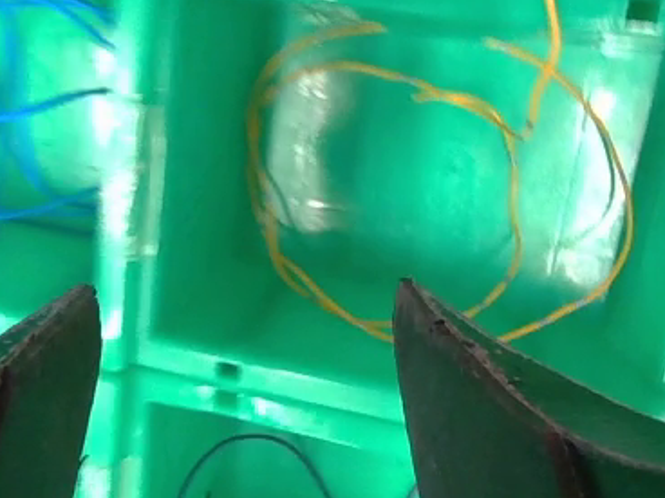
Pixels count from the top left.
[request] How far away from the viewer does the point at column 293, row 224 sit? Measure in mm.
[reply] 271
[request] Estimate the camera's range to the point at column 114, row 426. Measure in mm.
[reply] 211
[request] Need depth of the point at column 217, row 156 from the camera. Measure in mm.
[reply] 232
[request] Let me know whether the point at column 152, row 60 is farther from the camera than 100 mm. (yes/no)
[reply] Yes
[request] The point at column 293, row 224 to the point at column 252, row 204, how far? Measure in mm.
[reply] 18
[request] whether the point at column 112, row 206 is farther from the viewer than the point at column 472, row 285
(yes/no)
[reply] No
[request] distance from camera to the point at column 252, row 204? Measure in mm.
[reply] 269
